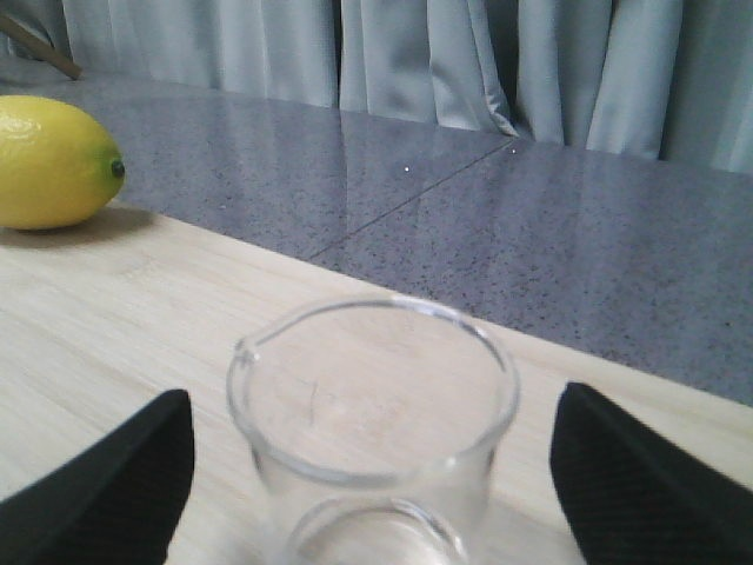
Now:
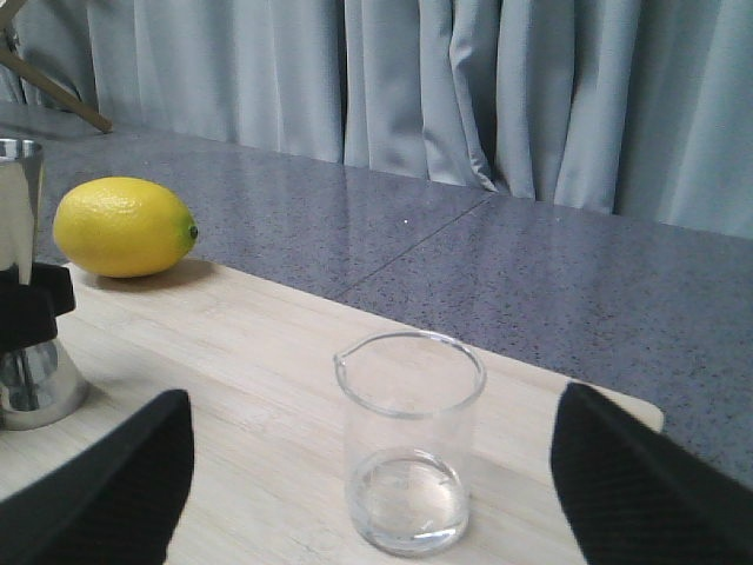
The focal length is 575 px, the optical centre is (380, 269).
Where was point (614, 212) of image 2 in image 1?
[662, 157]
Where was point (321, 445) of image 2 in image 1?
[251, 477]
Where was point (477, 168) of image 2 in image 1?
[494, 108]
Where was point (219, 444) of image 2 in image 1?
hidden
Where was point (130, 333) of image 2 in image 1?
[16, 302]
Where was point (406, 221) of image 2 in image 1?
[407, 169]
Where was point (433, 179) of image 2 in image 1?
[442, 123]
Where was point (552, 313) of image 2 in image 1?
[593, 278]
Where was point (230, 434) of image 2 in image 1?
hidden
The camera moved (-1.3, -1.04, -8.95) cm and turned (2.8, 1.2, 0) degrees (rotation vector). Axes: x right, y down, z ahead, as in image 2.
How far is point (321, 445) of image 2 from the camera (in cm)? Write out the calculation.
Match in image 1: (251, 477)
Lens distortion: small
Corrected for the turn = (251, 477) rotated by (-2.8, -1.2, 0) degrees = (236, 511)
Parallax in x = 236 - 321 = -85 px
Pixels from centre = 236 - 380 = -144 px
Depth = (focal length · move right - pixels from centre · move ahead) / parallax = (575 · (-1.3) - (-144) · (-8.95)) / (-85) = (-747.5 - 1288.8) / (-85) = -2036.3 / (-85) = 24.0 cm
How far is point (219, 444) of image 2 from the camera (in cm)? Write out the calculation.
Match in image 1: hidden, so can't triangulate
Estimated depth ≈ 23.9 cm
